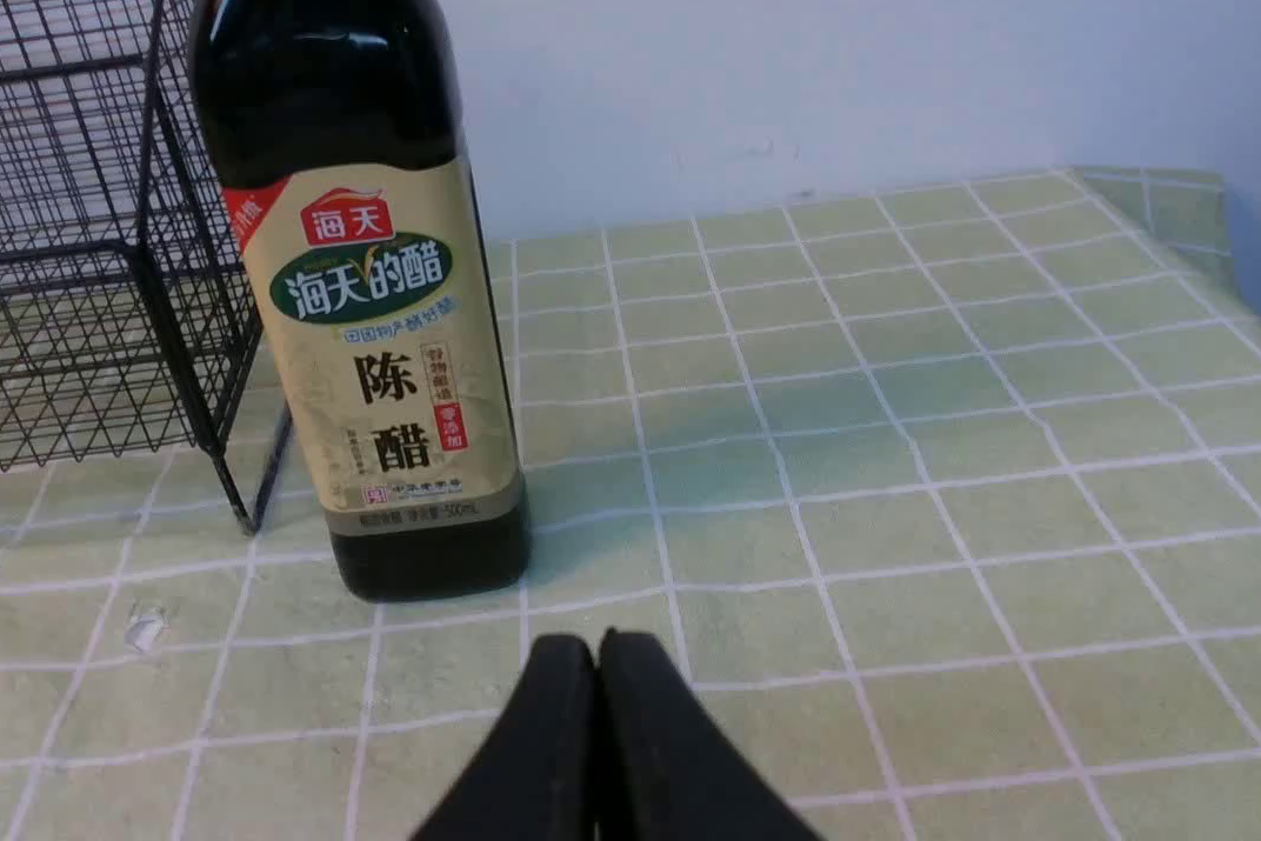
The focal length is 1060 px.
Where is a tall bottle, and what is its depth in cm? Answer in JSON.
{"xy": [326, 92], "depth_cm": 24.8}
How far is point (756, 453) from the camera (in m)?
0.405
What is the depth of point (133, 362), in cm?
50.2
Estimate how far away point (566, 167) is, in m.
0.565
